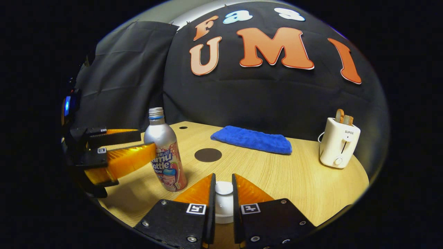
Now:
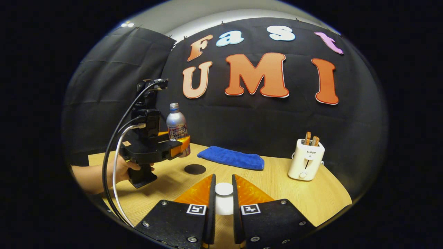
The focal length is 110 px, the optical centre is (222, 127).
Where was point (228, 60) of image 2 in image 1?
[240, 33]
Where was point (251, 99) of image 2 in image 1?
[271, 71]
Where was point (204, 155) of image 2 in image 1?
[218, 137]
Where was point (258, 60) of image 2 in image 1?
[274, 33]
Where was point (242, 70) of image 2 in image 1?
[257, 42]
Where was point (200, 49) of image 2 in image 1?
[206, 28]
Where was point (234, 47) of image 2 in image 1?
[243, 23]
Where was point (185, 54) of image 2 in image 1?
[190, 35]
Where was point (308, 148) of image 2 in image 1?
[345, 127]
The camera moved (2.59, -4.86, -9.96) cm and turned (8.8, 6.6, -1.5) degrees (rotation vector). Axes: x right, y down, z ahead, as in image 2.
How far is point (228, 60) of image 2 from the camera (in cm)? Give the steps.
Match in image 1: (240, 33)
Lens distortion: too large to triangulate
Depth by eye ≈ 59.8 cm
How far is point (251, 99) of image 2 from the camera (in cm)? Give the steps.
Match in image 1: (271, 71)
Lens distortion: too large to triangulate
Depth by eye ≈ 57.8 cm
